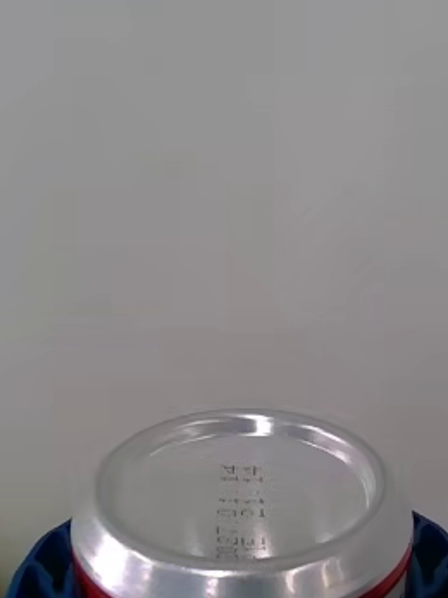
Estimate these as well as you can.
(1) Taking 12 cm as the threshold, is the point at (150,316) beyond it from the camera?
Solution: yes
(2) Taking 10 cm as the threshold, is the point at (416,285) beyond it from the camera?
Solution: yes
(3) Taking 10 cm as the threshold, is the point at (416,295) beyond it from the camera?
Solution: yes
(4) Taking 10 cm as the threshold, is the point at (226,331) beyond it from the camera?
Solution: yes
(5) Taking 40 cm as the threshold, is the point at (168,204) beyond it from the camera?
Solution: no
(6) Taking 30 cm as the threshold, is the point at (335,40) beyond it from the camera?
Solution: no
